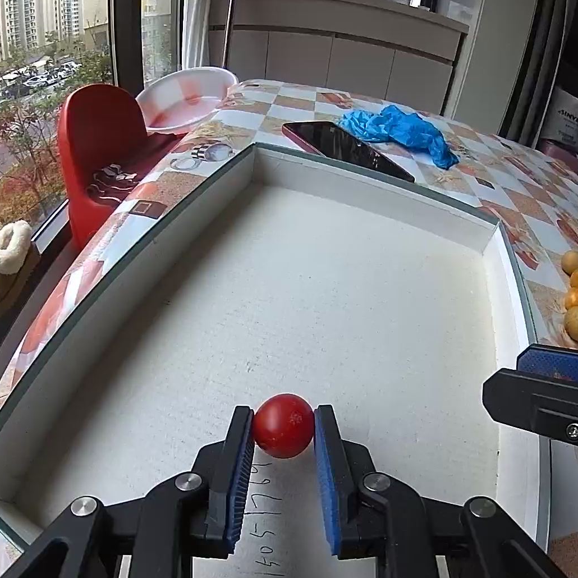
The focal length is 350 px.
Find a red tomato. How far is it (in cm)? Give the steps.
Pixel: (282, 423)
Edge pixels: (283, 394), (283, 458)
Size in pixels = 458 - 394 = 64 px
True size ≈ 2.2 cm
Depth = focal length × true size / size in pixels = 350 × 2.2 / 64 = 12.0 cm
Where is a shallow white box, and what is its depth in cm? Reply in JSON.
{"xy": [360, 291], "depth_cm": 20.0}
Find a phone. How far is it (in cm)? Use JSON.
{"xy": [316, 137], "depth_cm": 34.2}
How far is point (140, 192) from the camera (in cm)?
24.5
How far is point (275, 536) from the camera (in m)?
0.11
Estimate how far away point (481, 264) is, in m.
0.24
